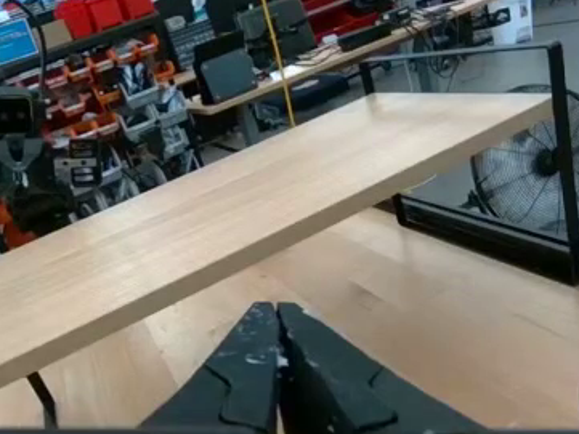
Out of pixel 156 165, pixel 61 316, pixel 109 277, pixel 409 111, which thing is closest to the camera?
pixel 61 316

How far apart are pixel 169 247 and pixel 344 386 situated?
25.3 cm

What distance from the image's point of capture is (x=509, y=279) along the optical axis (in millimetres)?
442

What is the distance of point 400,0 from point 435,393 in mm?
3705

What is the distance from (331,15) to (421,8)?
154.1cm

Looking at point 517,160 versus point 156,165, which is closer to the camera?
point 517,160

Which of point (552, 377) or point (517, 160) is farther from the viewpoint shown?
point (517, 160)

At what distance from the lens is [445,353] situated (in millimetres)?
380

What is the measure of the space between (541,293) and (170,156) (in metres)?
2.127

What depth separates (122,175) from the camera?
2.330 metres

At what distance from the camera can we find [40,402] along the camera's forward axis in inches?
17.73

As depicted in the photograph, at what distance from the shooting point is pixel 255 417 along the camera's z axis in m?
0.059

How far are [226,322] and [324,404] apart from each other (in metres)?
0.439

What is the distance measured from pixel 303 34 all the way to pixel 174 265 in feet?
10.918

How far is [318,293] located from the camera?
1.635 feet

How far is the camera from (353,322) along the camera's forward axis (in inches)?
17.40

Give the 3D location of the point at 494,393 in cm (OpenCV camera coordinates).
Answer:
(12.6, 11.0, 33.6)

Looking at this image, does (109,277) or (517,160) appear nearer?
(109,277)

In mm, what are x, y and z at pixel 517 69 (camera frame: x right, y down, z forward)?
(1372, -899, 3393)

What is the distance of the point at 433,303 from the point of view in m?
0.437

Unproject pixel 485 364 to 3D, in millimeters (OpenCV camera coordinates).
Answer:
(129, 99, 361)

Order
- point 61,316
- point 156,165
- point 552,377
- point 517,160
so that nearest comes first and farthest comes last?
point 61,316, point 552,377, point 517,160, point 156,165

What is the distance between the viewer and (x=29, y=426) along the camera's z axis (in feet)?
1.388
